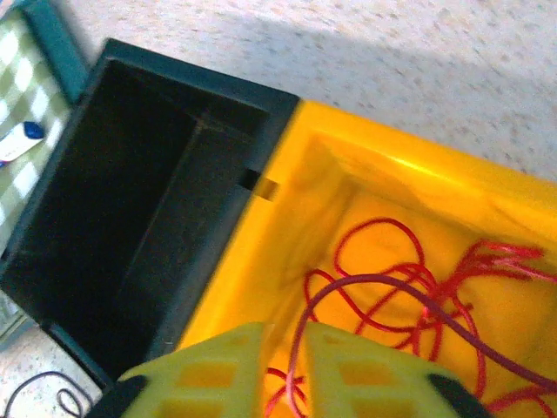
**Question:** does the gripper need to shift right to line up with the yellow bin located at (365, 165)
(Y/N)
**Answer:** Y

**Question:** I want to point straight at the yellow bin located at (365, 165). In my camera view, up or down?
**Answer:** Up

**Question:** What side-to-side motion aligns the claw with the black bin located at (200, 74), in millimeters?
**Answer:** Left: 35 mm

**Question:** In the picture from the camera on the wrist, what's the up/down difference between the black bin located at (200, 74) and the gripper's direction line, in millimeters?
**Answer:** Up: 61 mm

**Question:** Is the black bin located at (200, 74) beyond where the jaws end up after a 40 mm advance along their pointing direction? (Y/N)
**Answer:** Y

**Question:** How much more must the gripper move forward for its fingers to be level with the yellow bin located at (365, 165), in millimeters?
**Answer:** Roughly 49 mm

